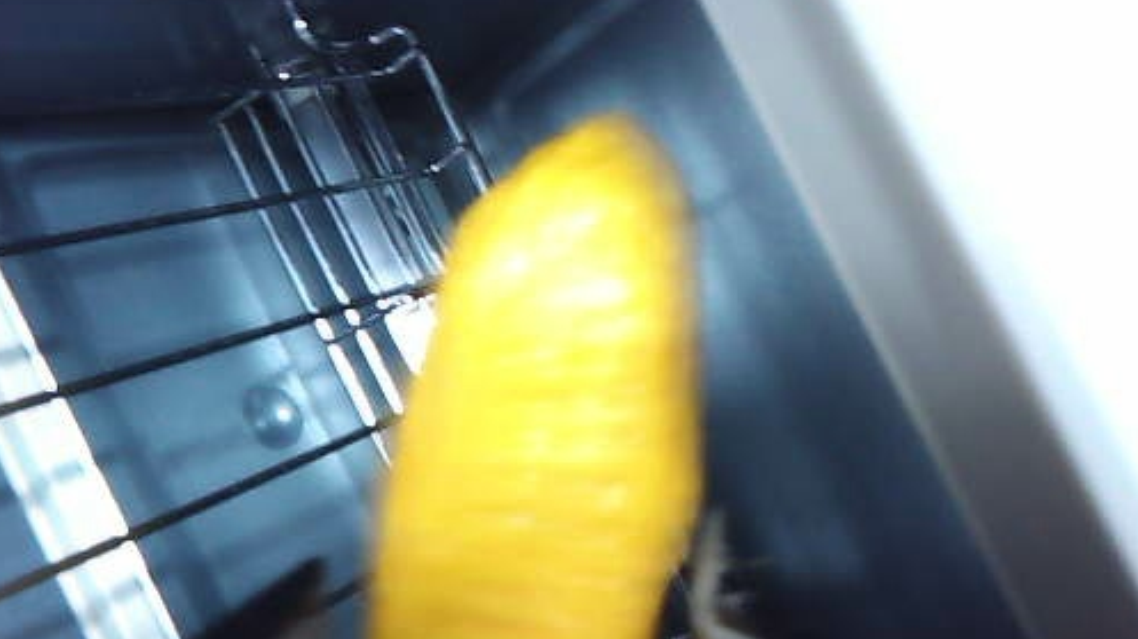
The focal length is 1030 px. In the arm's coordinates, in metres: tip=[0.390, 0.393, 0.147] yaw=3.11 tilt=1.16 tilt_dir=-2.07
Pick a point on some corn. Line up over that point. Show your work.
Corn: pixel (534, 598)
Where the gripper would land: (516, 585)
Gap right in the picture ~ -0.010 m
Gap up in the picture ~ -0.007 m
Picture right, in the arm's axes = (cos(yaw), sin(yaw)) = (cos(3.11), sin(3.11)) = (-1.000, 0.032)
Picture up, in the arm's axes = (-sin(yaw), cos(yaw)) = (-0.032, -1.000)
Move = gap right * picture right + gap up * picture up = -0.010 * (-1.000, 0.032) + (-0.007) * (-0.032, -1.000) = (0.010, 0.007) m
Goal = tip + move = (0.390, 0.393) + (0.010, 0.007) = (0.400, 0.400) m
Length of the move = sqrt(0.010**2 + 0.007**2) = 0.012 m
Lined up to begin with (within 0.02 m)? 0.012 < 0.02, so yes
